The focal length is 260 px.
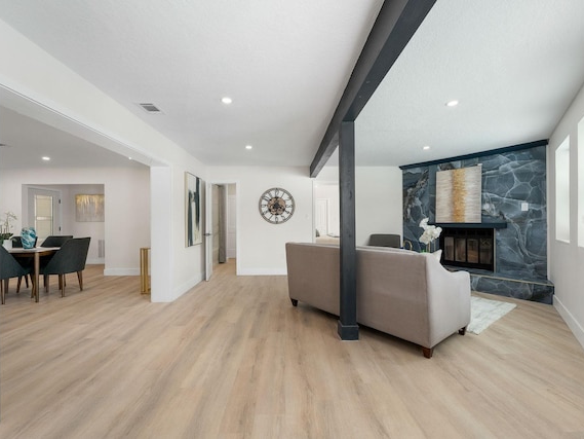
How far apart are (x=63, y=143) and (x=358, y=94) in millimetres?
4429

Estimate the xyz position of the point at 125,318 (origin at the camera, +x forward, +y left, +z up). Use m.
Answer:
(3.11, 1.97, -1.17)

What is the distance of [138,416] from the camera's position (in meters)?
1.53

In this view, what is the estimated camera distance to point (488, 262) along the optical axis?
4.50 m

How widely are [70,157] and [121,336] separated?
158 inches

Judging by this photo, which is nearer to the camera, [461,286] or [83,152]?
[461,286]

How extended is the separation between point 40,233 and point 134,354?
6162 millimetres

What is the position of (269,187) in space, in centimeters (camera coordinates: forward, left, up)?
(572, 49, 69)

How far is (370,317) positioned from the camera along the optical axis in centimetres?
257

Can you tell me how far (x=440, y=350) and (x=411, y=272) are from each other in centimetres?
75

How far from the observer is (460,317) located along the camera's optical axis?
8.07 ft

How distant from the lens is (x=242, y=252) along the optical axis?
18.5 ft

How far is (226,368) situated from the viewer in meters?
2.02

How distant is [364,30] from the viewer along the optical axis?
5.25ft

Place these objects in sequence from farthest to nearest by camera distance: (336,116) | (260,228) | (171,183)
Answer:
(260,228), (171,183), (336,116)

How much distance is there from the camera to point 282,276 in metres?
5.53

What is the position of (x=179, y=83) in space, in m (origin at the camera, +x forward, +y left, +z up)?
(2.21, 0.95, 1.14)

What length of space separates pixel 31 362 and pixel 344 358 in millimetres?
2544

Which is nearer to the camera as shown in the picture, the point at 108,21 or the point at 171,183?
the point at 108,21

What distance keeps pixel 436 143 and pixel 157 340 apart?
4.52 metres

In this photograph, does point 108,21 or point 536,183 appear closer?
point 108,21

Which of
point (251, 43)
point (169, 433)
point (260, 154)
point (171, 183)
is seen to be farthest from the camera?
point (260, 154)

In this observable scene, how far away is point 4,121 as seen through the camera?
3.10 meters
